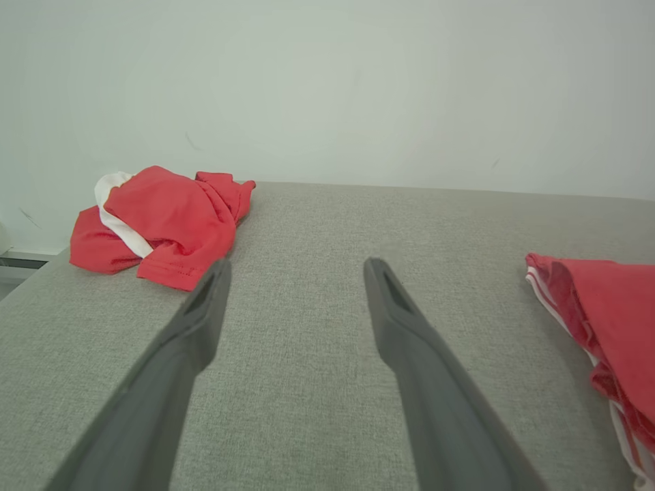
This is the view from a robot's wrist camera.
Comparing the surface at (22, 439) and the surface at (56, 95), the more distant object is the surface at (56, 95).
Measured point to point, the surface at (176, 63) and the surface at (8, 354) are 54 centimetres apart.
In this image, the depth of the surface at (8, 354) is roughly 21 centimetres.
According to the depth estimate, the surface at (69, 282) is 28 centimetres from the camera.
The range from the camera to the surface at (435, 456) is 6 centimetres.
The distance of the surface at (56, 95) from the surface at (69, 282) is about 54 centimetres.
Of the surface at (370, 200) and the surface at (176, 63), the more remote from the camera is the surface at (176, 63).
